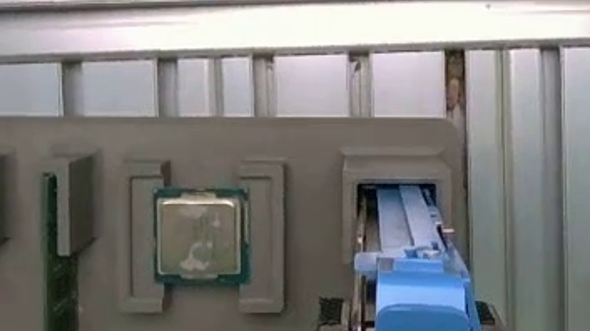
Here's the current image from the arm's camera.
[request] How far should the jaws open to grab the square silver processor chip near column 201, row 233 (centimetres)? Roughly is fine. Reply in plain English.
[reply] The width across the square silver processor chip near column 201, row 233 works out to 4cm.
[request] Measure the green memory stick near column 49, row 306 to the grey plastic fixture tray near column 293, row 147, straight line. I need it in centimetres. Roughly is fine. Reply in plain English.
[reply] The distance of the green memory stick near column 49, row 306 from the grey plastic fixture tray near column 293, row 147 is about 11cm.
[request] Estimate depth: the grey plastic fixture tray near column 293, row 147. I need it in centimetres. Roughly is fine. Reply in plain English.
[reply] In this image, the depth of the grey plastic fixture tray near column 293, row 147 is roughly 27cm.
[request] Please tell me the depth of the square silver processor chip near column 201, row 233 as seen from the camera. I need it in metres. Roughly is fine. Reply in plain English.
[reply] Measured from the camera, the square silver processor chip near column 201, row 233 is 0.26m away.
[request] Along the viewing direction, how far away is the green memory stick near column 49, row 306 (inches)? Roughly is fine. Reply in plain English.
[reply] The green memory stick near column 49, row 306 lies at roughly 10in from the camera.
